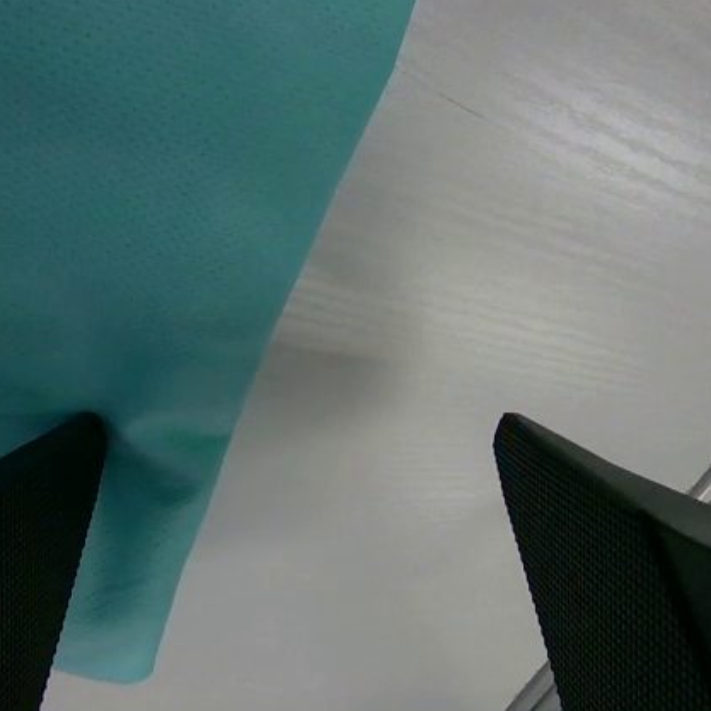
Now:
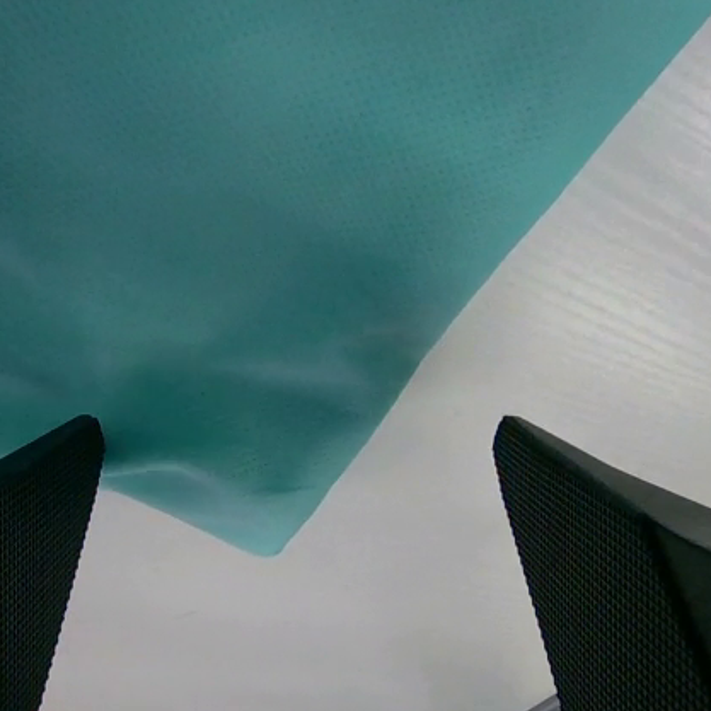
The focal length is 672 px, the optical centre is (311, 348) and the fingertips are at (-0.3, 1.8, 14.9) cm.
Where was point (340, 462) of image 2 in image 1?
[180, 544]
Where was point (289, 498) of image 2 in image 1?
[135, 597]
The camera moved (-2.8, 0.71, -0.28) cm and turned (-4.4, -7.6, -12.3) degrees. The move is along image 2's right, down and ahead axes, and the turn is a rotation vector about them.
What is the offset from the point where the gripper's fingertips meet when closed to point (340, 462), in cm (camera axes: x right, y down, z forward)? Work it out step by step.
Match in image 1: (180, 544)
Lens distortion: small
Without the rotation = (180, 544) rotated by (4.4, 7.6, 12.3) degrees = (240, 464)
Shift in x = 240 - 340 = -100 px
Pixels from centre = 240 - 311 = -71 px
Depth = (focal length * move right - pixels from centre * move ahead) / shift = (672 * (-2.8) - (-71) * (-0.28)) / (-100) = (-1881.6 - 19.88) / (-100) = -1901.48 / (-100) = 19.0 cm
Right of the camera = (x - centre x) * depth / focal length = (340 - 311) * 19.0 / 672 = 0.8 cm
Down from the camera = (y - centre y) * depth / focal length = (462 - 348) * 19.0 / 672 = 3.2 cm
Offset = (right, down, depth) - fingertips = (0.8, 3.2, 19.0) - (-0.3, 1.8, 14.9) = (1.1, 1.4, 4.1) cm
Between the fingers? no
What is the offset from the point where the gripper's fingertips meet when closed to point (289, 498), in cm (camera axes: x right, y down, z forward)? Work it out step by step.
Match in image 1: (135, 597)
Lens distortion: small
Without the rotation = (135, 597) rotated by (4.4, 7.6, 12.3) degrees = (189, 503)
Shift in x = 189 - 289 = -100 px
Pixels from centre = 189 - 311 = -122 px
Depth = (focal length * move right - pixels from centre * move ahead) / shift = (672 * (-2.8) - (-122) * (-0.28)) / (-100) = (-1881.6 - 34.16) / (-100) = -1915.76 / (-100) = 19.2 cm
Right of the camera = (x - centre x) * depth / focal length = (289 - 311) * 19.2 / 672 = -0.6 cm
Down from the camera = (y - centre y) * depth / focal length = (498 - 348) * 19.2 / 672 = 4.3 cm
Offset = (right, down, depth) - fingertips = (-0.6, 4.3, 19.2) - (-0.3, 1.8, 14.9) = (-0.3, 2.5, 4.3) cm
Between the fingers? no
